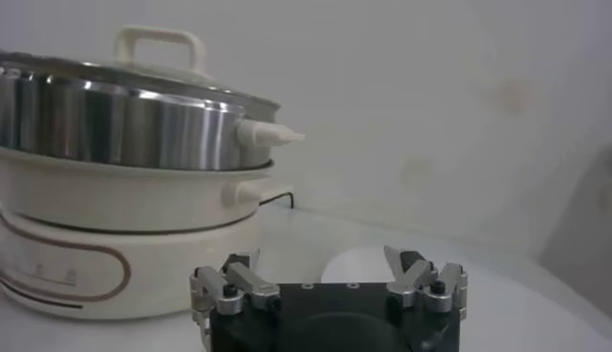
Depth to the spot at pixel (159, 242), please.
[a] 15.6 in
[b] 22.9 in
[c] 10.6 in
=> c
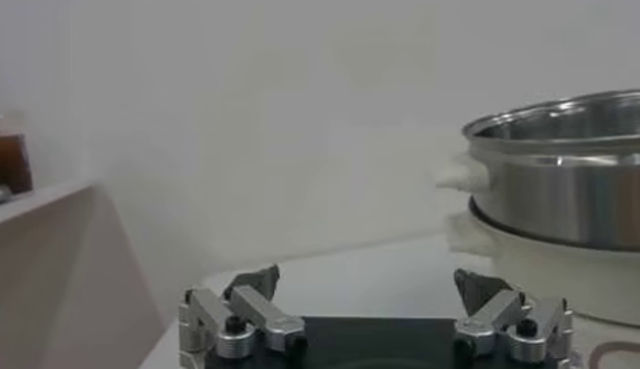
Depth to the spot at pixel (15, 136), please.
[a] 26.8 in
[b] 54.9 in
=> a
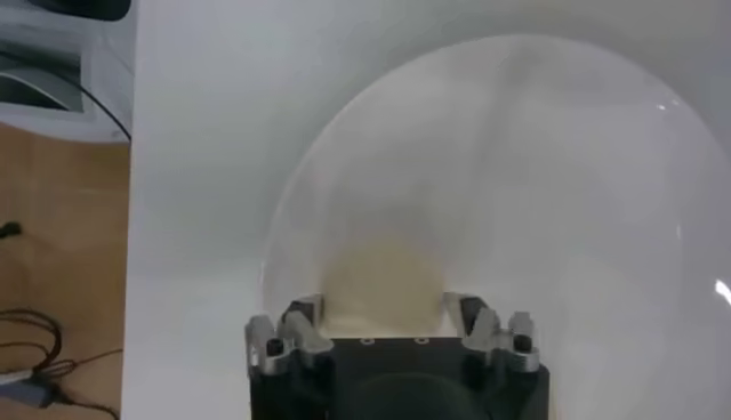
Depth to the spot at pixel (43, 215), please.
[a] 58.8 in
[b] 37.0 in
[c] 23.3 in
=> b
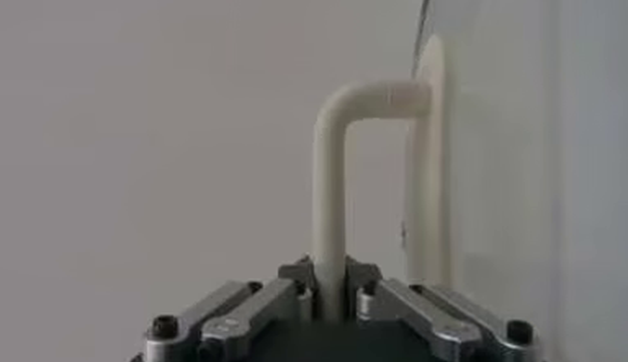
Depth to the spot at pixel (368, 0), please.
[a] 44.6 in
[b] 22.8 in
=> b
